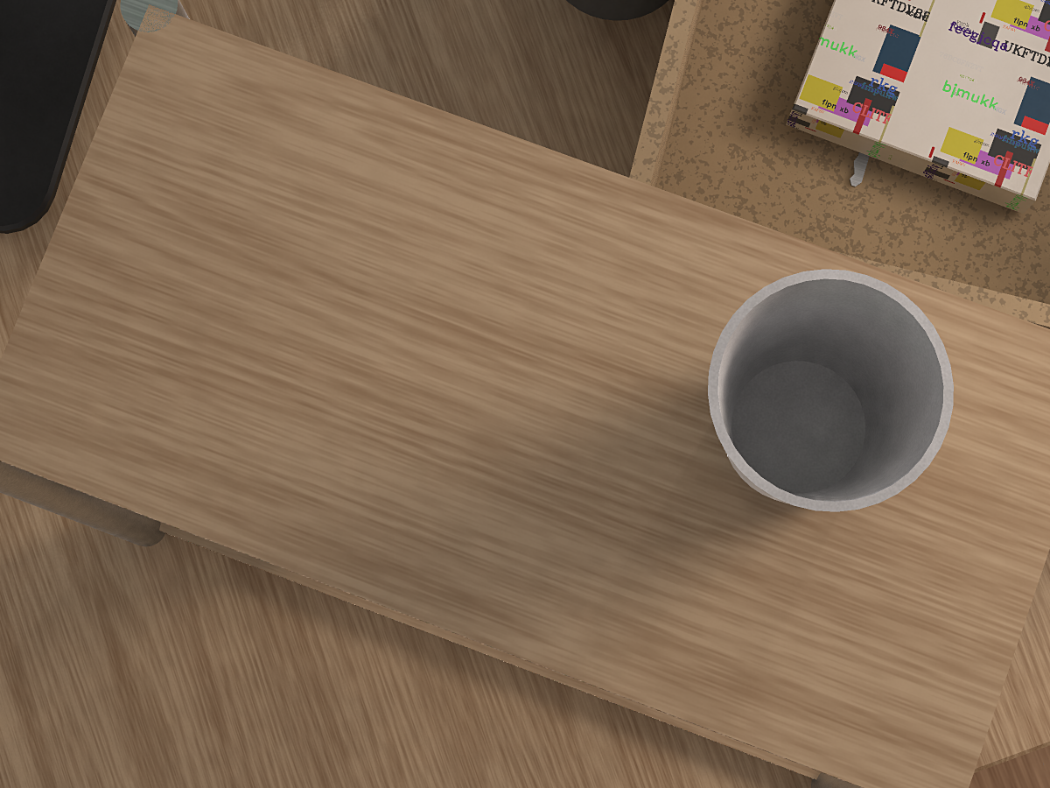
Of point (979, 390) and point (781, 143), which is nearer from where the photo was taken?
point (979, 390)

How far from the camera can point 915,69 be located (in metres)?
1.00

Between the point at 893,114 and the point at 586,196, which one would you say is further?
the point at 893,114

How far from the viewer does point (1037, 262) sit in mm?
1017

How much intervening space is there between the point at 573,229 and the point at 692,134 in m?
0.34

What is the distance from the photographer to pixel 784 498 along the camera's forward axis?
605 millimetres

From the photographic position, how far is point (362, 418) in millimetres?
698

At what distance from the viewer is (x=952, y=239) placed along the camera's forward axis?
102.0 centimetres

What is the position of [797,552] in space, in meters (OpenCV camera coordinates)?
(0.091, 0.053, 0.689)

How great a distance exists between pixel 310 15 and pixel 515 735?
1.234 ft

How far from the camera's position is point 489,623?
68.7 centimetres

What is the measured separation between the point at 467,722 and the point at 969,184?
14.11 inches

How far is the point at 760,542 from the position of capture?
69.0 cm

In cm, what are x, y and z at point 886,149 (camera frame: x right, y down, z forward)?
(17.7, -11.9, 100.2)

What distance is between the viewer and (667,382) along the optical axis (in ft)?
2.29

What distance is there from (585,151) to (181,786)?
0.37 meters
